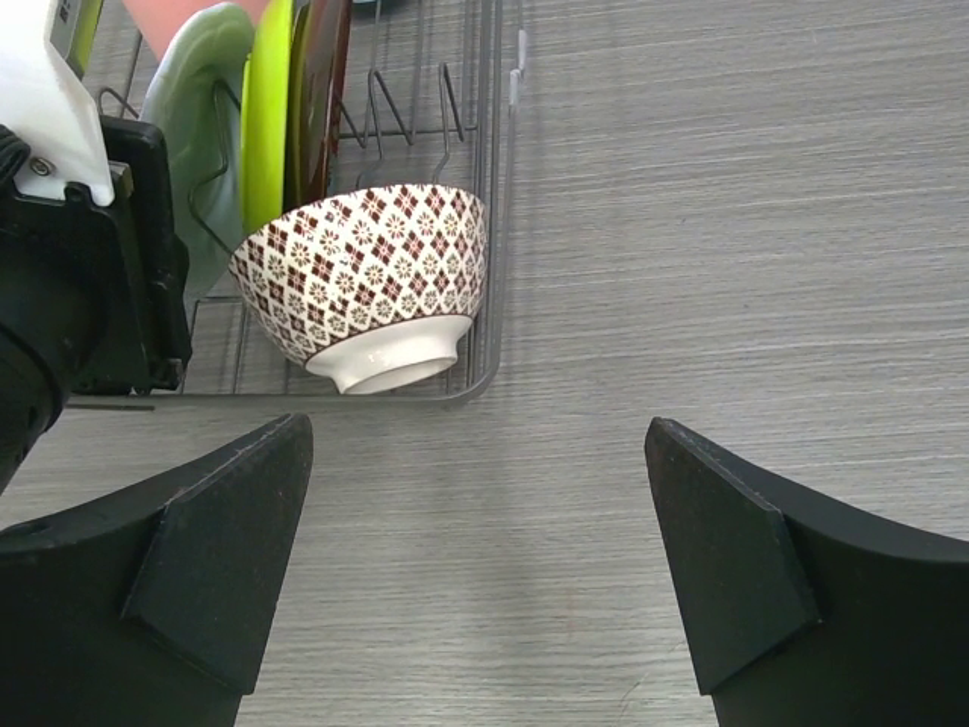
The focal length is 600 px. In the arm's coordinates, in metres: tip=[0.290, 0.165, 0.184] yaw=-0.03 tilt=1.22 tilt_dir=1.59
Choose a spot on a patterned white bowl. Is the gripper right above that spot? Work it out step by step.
Patterned white bowl: pixel (365, 280)
Where the gripper would land: (521, 506)
Offset right in the picture ≈ -0.050 m
Offset up in the picture ≈ 0.072 m
Picture right, in the arm's axes = (cos(yaw), sin(yaw)) = (cos(-0.03), sin(-0.03)) = (1.000, -0.030)
Picture up, in the arm's axes = (-sin(yaw), cos(yaw)) = (0.030, 1.000)
Move = offset right × picture right + offset up × picture up = -0.050 × (1.000, -0.030) + 0.072 × (0.030, 1.000) = (-0.048, 0.073) m
New position = tip + move = (0.290, 0.165) + (-0.048, 0.073) = (0.242, 0.238) m
Length of the move = √((-0.048)² + 0.073²) = 0.087 m
Lined up (within 0.02 m)? 0.087 ≥ 0.02, so no
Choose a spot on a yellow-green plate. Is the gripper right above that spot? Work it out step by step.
Yellow-green plate: pixel (267, 68)
Where the gripper would land: (521, 506)
Offset right in the picture ≈ -0.093 m
Offset up in the picture ≈ 0.159 m
Picture right, in the arm's axes = (cos(yaw), sin(yaw)) = (cos(-0.03), sin(-0.03)) = (1.000, -0.030)
Picture up, in the arm's axes = (-sin(yaw), cos(yaw)) = (0.030, 1.000)
Move = offset right × picture right + offset up × picture up = -0.093 × (1.000, -0.030) + 0.159 × (0.030, 1.000) = (-0.088, 0.162) m
New position = tip + move = (0.290, 0.165) + (-0.088, 0.162) = (0.202, 0.327) m
Length of the move = √((-0.088)² + 0.162²) = 0.184 m
Lined up (within 0.02 m)? 0.184 ≥ 0.02, so no
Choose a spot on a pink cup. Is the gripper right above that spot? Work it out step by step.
Pink cup: pixel (167, 21)
Where the gripper would land: (521, 506)
Offset right in the picture ≈ -0.179 m
Offset up in the picture ≈ 0.241 m
Picture right, in the arm's axes = (cos(yaw), sin(yaw)) = (cos(-0.03), sin(-0.03)) = (1.000, -0.030)
Picture up, in the arm's axes = (-sin(yaw), cos(yaw)) = (0.030, 1.000)
Move = offset right × picture right + offset up × picture up = -0.179 × (1.000, -0.030) + 0.241 × (0.030, 1.000) = (-0.172, 0.246) m
New position = tip + move = (0.290, 0.165) + (-0.172, 0.246) = (0.118, 0.411) m
Length of the move = √((-0.172)² + 0.246²) = 0.300 m
Lined up (within 0.02 m)? 0.300 ≥ 0.02, so no
